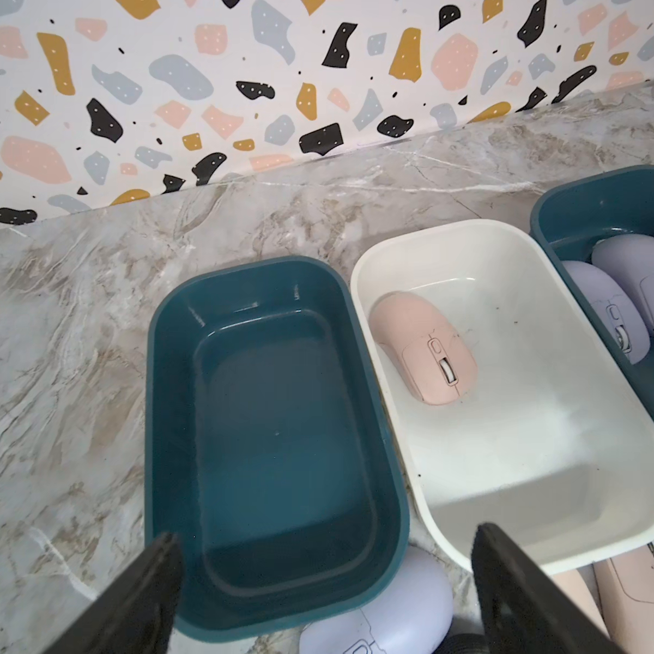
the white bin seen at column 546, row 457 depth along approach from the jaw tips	15.9 centimeters.
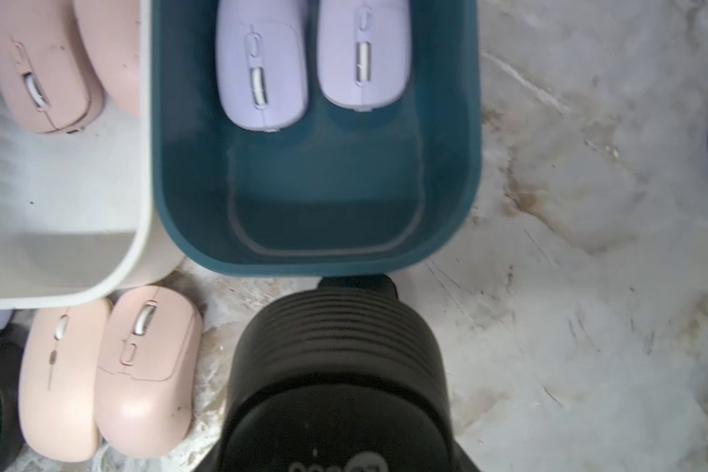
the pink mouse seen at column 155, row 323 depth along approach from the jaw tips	10.0 centimeters.
